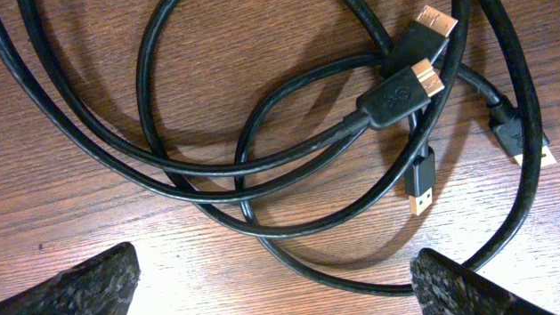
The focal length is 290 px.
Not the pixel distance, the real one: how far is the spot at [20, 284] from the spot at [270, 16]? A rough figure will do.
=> I'd say 204 mm.
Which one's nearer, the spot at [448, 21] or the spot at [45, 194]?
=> The spot at [448, 21] is nearer the lens.
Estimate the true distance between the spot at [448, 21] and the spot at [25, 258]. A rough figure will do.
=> About 235 mm apart.
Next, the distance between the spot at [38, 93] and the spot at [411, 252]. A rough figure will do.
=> Best guess: 189 mm.
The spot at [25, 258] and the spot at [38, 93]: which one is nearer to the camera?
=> the spot at [38, 93]
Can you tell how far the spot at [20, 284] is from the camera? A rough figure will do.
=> About 168 mm from the camera.
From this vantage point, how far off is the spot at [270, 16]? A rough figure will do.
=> It's about 121 mm away.
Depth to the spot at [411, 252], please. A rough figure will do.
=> Looks like 153 mm.
